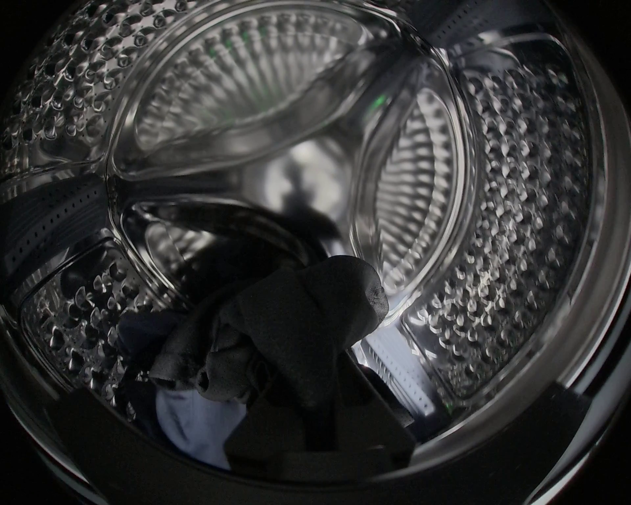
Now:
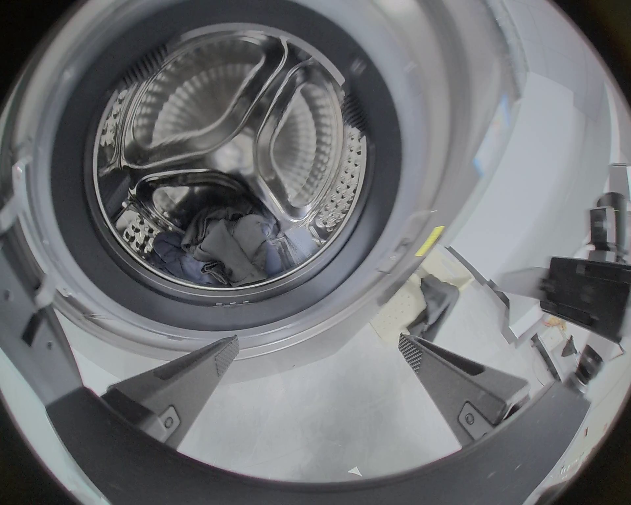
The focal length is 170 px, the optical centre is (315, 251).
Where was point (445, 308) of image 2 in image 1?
out of view
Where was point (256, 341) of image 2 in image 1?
out of view
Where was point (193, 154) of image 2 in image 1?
[223, 167]
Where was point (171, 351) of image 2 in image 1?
out of view
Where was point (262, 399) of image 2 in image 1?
out of view
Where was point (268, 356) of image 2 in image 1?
out of view
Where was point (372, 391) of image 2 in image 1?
out of view
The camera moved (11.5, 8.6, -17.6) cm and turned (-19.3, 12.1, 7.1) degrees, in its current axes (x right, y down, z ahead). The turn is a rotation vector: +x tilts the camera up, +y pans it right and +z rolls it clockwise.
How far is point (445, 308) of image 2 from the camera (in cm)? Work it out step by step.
Same point in image 1: out of view, so can't triangulate
Estimated depth ≈ 41.3 cm
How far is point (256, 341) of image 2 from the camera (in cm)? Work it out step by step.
Same point in image 1: out of view, so can't triangulate
Estimated depth ≈ 22.3 cm
